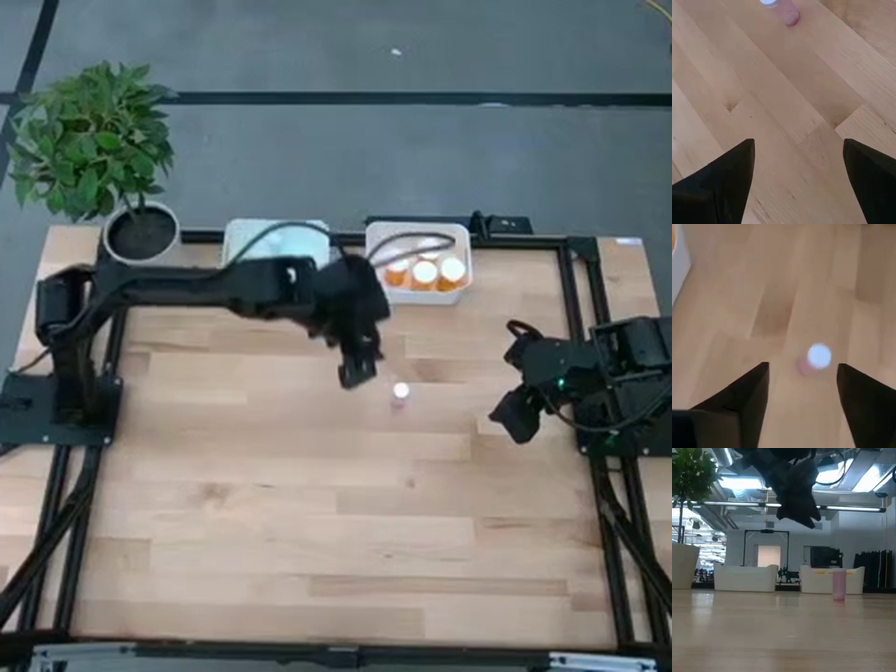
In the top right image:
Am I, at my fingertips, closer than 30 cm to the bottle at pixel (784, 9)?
yep

